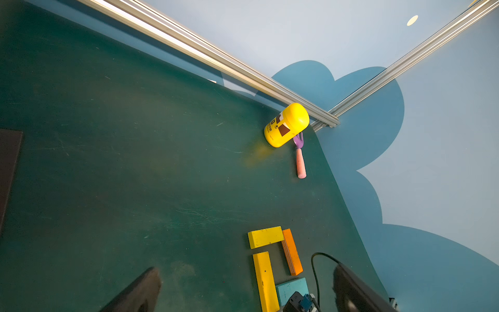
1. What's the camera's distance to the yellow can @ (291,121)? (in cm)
43.2 centimetres.
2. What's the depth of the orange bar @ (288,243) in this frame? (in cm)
37.2 centimetres.
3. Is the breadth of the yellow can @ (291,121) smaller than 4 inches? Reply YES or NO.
YES.
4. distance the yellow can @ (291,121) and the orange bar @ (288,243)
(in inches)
10.4 inches.
